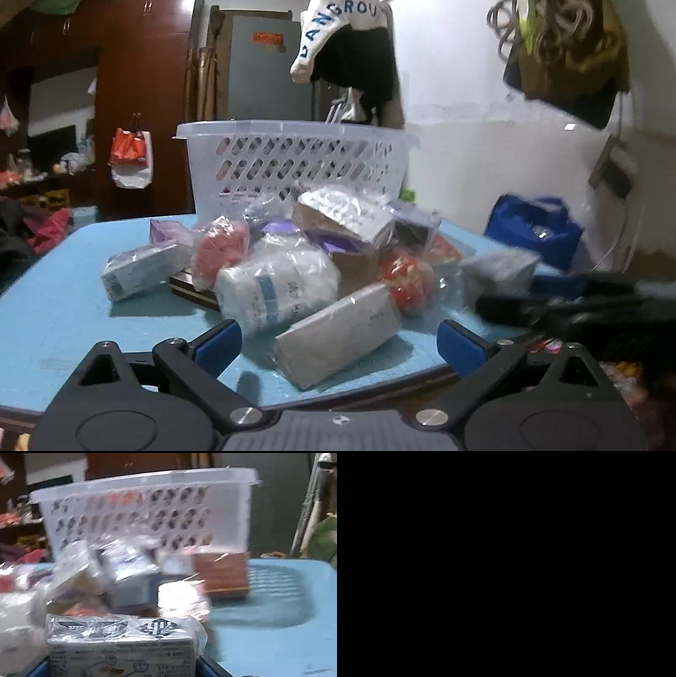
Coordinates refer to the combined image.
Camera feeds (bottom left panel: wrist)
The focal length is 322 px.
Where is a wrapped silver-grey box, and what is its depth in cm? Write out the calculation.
Location: (122, 657)
Opposite edges: (50, 658), (197, 656)
Size in the image = √((197 - 50)² + (658 - 656)²) = 147 px
Real size ≈ 5.8 cm
Distance from the camera = focal length · real size / size in the image = 322 · 5.8 / 147 = 12.7 cm
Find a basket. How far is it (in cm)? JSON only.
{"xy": [150, 509], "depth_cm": 33.4}
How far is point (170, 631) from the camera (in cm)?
12.6
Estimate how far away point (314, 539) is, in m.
0.794
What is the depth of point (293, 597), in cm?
28.9
